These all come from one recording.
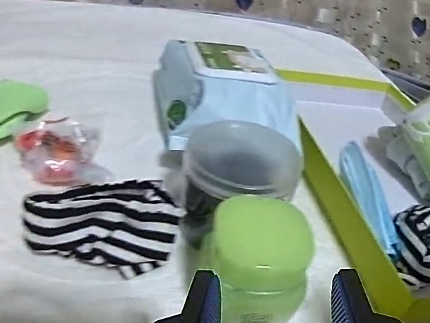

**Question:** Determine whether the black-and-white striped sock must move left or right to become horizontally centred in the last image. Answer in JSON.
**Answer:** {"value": "right"}

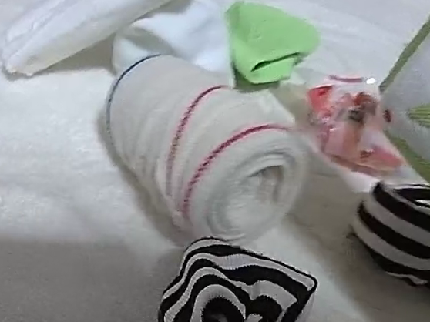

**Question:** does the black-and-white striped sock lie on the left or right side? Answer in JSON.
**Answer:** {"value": "right"}

